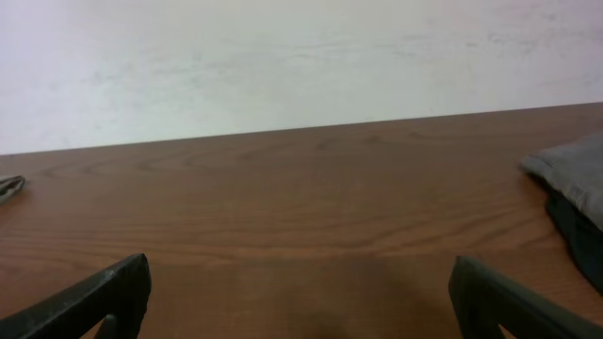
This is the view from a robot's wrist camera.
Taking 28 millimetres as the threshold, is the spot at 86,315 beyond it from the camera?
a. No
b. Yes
b
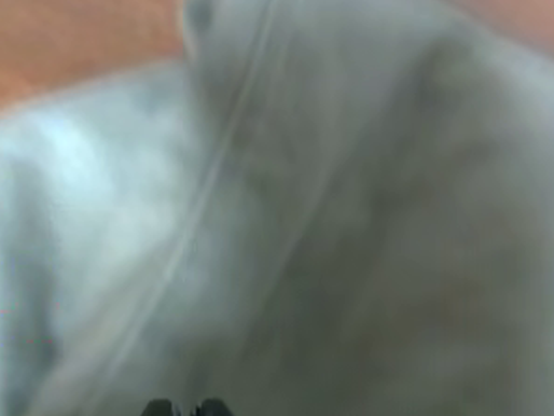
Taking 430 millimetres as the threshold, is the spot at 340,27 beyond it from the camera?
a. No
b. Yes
a
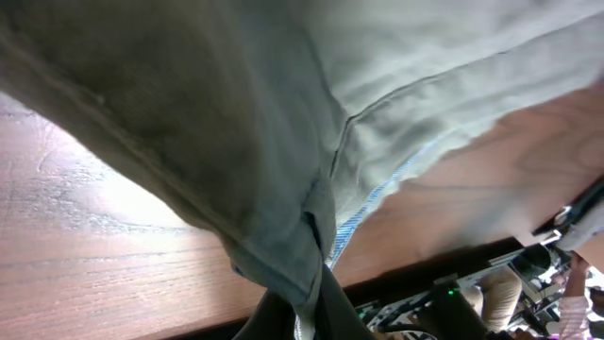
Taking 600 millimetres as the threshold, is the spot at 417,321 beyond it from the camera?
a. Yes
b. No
b
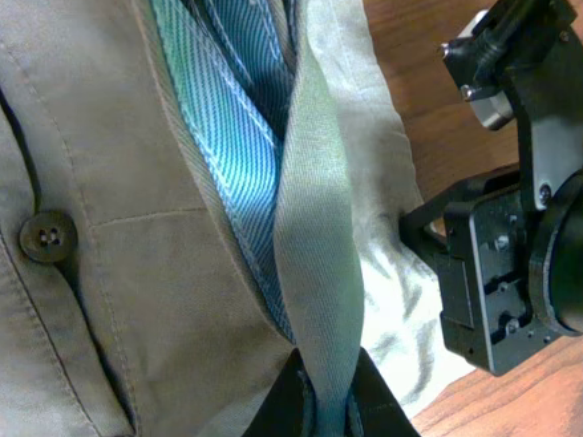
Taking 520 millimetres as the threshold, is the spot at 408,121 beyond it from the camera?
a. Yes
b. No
b
